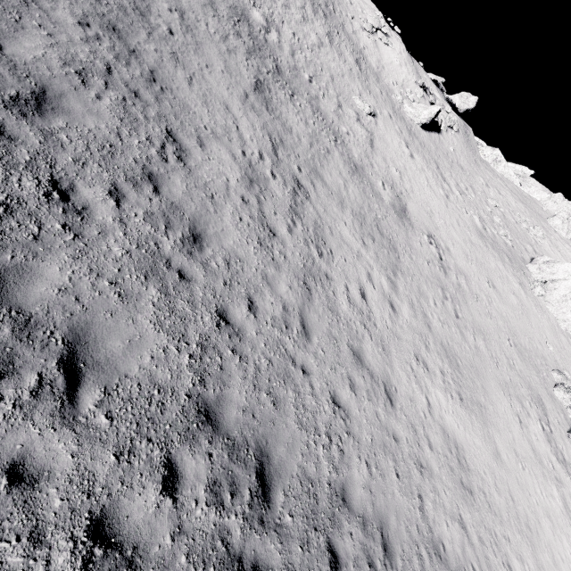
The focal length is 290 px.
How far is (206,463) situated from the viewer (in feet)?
17.0

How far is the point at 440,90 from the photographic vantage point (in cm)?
4591

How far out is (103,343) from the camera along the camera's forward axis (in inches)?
193

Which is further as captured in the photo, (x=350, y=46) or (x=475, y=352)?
(x=350, y=46)

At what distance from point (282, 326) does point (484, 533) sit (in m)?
10.2

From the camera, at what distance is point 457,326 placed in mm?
15242

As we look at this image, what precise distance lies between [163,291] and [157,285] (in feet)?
0.55

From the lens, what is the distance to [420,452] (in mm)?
9633

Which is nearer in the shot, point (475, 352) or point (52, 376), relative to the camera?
point (52, 376)

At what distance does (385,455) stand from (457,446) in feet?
15.2

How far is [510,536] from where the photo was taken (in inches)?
412

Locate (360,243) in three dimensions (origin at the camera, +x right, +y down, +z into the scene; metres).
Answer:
(3.65, -2.05, 13.81)

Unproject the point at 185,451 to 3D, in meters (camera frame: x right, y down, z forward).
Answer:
(-1.77, 2.91, 5.02)

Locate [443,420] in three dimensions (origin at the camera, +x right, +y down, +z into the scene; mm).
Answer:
(6301, 5378, 11359)

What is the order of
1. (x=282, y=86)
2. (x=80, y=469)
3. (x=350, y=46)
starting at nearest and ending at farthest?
(x=80, y=469) < (x=282, y=86) < (x=350, y=46)

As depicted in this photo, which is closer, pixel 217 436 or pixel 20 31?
pixel 217 436

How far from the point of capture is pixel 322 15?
2442cm

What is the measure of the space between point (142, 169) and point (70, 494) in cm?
667

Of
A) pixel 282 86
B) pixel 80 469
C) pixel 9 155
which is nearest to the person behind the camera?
pixel 80 469

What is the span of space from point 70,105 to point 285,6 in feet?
70.0

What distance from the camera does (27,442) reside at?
3.78 meters

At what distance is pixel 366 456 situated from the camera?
8000 mm

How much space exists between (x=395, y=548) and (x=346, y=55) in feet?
105
